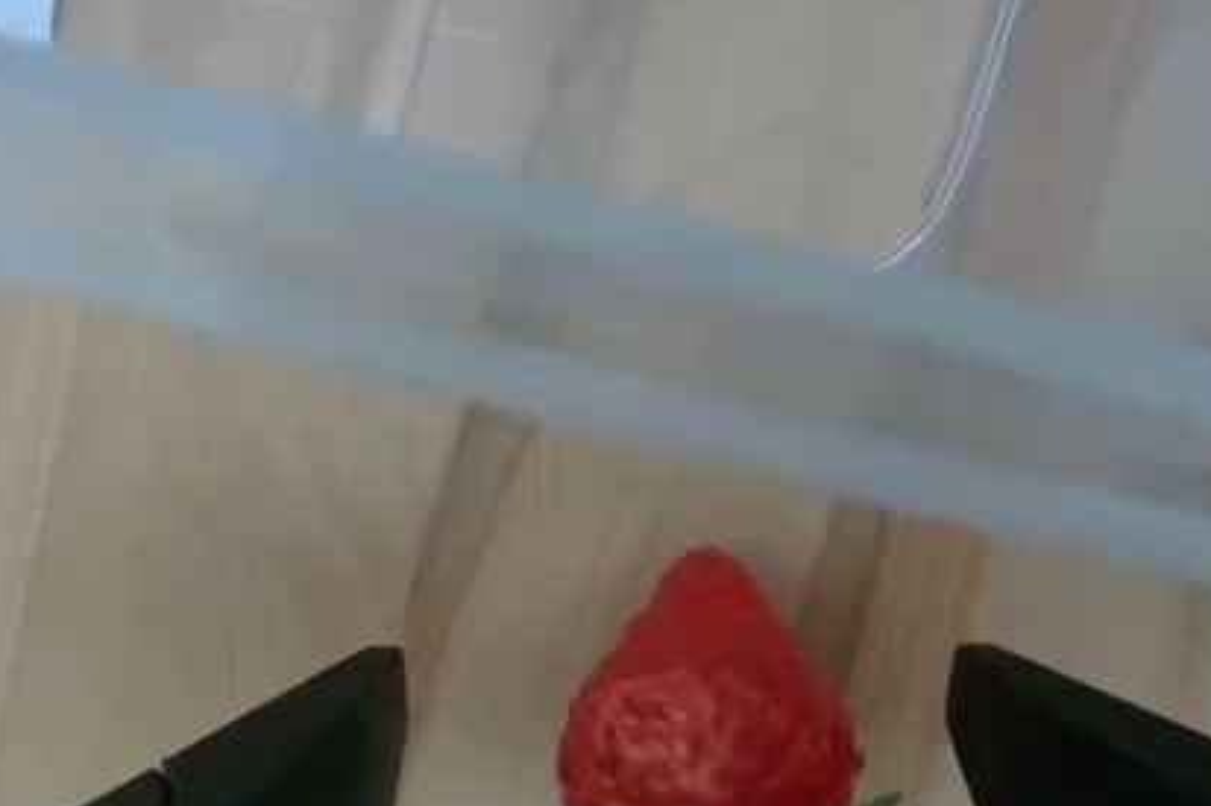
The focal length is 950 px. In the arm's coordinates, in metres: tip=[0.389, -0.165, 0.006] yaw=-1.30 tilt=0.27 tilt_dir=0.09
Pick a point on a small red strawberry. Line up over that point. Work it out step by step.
Small red strawberry: pixel (705, 731)
Going straight down, the gripper lands at: (687, 696)
Error right in the image ≈ 0.000 m
Error up in the image ≈ 0.000 m
Image right, in the arm's axes = (cos(yaw), sin(yaw)) = (cos(-1.30), sin(-1.30)) = (0.267, -0.964)
Image up, in the arm's axes = (-sin(yaw), cos(yaw)) = (0.964, 0.267)
Move = error right × image right + error up × image up = 0.000 × (0.267, -0.964) + 0.000 × (0.964, 0.267) = (0.000, 0.000) m
Goal = tip + move = (0.389, -0.165) + (0.000, 0.000) = (0.389, -0.165) m
Length of the move = √(0.000² + 0.000²) = 0.000 m
Lined up before the move (within 0.02 m)? 0.000 < 0.02, so yes
